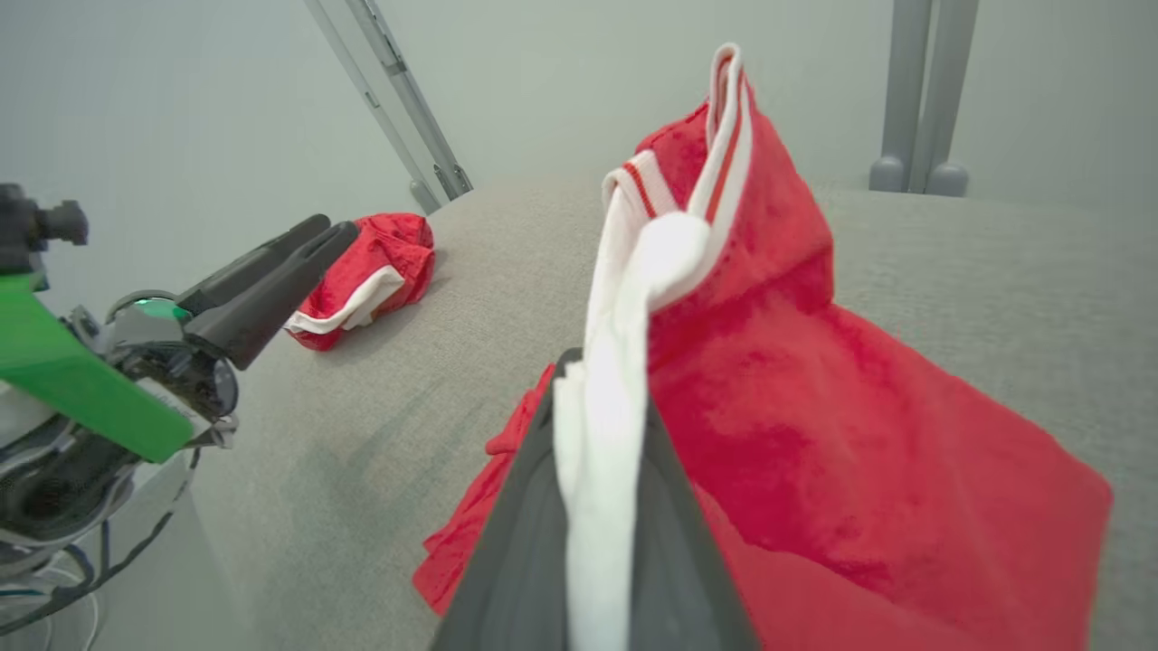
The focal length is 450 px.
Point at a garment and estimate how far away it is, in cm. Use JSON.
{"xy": [375, 281], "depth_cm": 37.8}
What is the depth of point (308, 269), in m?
0.226
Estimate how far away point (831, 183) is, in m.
0.642
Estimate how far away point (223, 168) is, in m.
0.841
